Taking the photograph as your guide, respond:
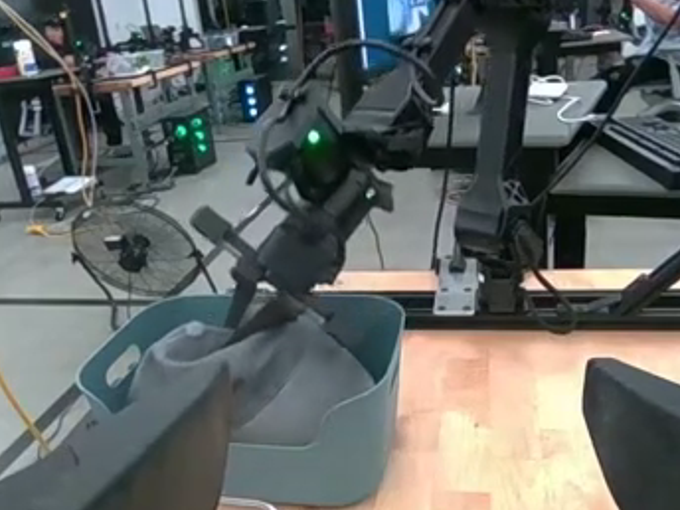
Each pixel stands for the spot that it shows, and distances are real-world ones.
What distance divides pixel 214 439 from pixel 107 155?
5193 millimetres

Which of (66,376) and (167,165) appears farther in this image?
(167,165)

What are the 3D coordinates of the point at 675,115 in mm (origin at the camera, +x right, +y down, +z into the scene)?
(726, -302, 1384)

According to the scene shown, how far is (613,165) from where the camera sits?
1.138m

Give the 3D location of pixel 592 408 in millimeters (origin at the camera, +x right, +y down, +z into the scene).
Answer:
(41, 25, 103)

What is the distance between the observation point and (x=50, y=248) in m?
3.875

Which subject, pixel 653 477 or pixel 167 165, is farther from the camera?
pixel 167 165

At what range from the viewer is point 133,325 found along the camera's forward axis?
2.058 feet

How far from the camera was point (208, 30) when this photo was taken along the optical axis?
18.828 feet

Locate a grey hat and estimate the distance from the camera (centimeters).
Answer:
(271,376), 55.5 centimeters

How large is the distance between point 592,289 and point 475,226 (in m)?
0.198

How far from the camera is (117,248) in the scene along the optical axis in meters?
2.748

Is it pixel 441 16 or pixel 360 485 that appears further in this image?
pixel 441 16

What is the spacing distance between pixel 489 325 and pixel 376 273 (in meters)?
0.233

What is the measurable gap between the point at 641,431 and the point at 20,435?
95.16 inches

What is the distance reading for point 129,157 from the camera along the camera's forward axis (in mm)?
4969

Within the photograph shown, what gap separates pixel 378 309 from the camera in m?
0.615

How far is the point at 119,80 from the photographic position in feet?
14.932
